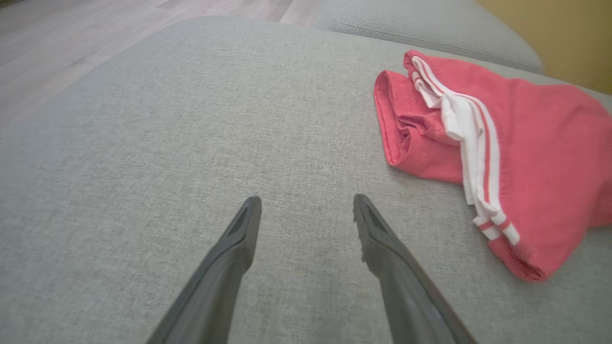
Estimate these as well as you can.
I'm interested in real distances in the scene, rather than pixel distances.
Give me the direct distance from the spot at (473, 276) to the spot at (264, 65). Roughly is fine.
=> 246 millimeters
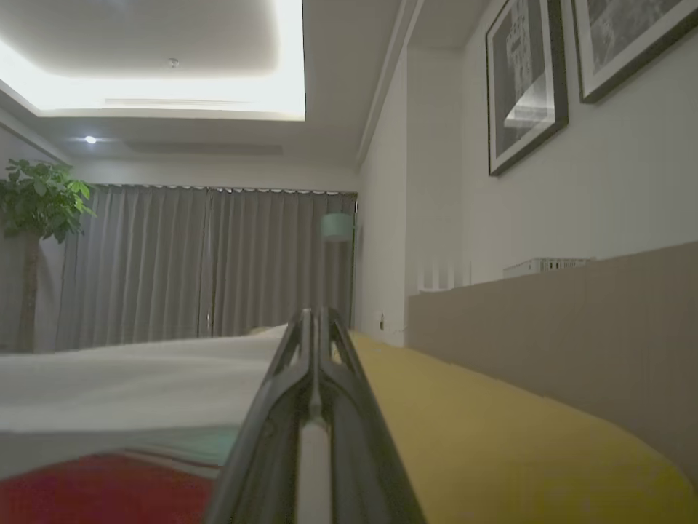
Give me the direct distance from the spot at (547, 22) to the spot at (486, 477). Roughly is fine.
=> 1327 millimeters
